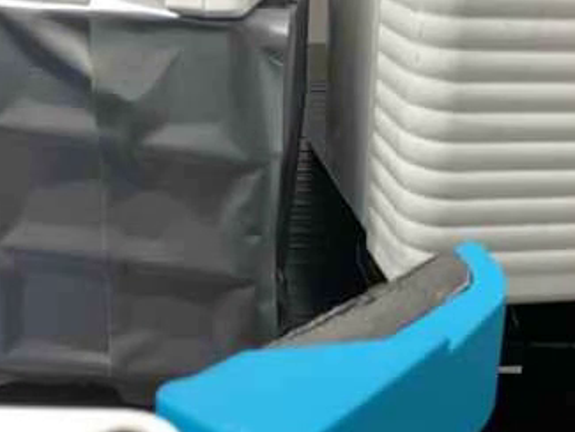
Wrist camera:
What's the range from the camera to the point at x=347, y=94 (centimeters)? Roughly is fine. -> 25 centimeters
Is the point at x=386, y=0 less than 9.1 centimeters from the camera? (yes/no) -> No
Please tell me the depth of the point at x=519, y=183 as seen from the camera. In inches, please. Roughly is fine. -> 7 inches
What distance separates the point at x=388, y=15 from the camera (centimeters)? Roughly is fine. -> 20 centimeters
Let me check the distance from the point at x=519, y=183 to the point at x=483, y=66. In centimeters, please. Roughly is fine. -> 3 centimeters
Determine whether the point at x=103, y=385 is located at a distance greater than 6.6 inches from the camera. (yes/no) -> Yes
